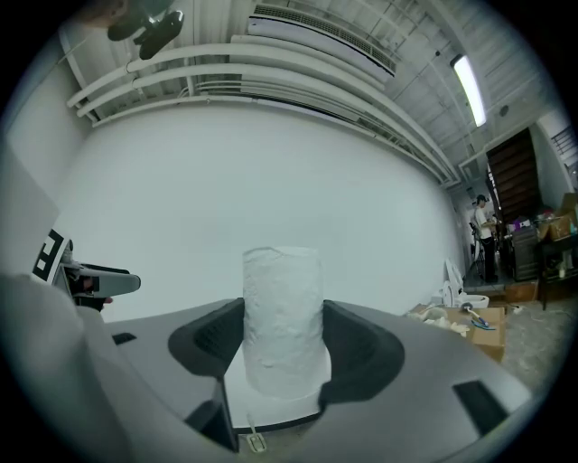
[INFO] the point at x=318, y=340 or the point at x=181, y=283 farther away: the point at x=181, y=283
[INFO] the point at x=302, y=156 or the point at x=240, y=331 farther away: the point at x=302, y=156
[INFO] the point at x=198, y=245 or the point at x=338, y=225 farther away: the point at x=338, y=225
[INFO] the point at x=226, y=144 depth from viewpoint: 30 inches
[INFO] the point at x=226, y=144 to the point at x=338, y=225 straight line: 36 inches
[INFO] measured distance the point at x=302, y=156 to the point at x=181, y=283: 42 inches
